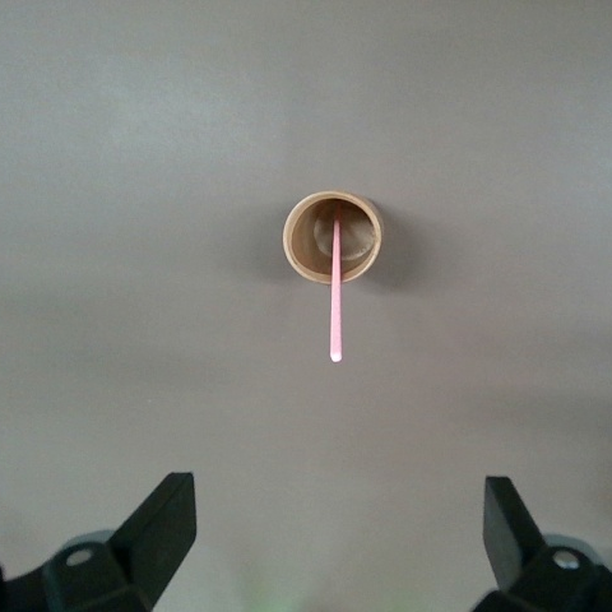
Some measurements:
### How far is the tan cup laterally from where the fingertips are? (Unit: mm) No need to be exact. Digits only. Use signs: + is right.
-48

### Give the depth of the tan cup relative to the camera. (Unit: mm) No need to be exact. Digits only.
526

